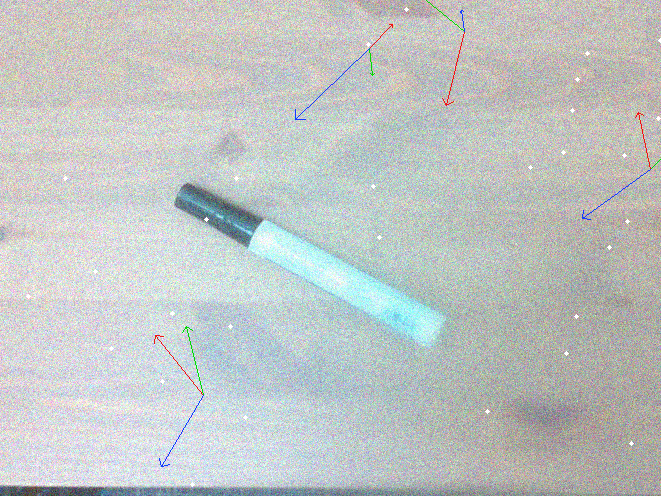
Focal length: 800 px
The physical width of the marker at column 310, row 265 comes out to 15 millimeters.
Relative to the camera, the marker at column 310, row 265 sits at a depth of 354 millimeters.
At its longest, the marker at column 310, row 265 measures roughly 131 millimeters.
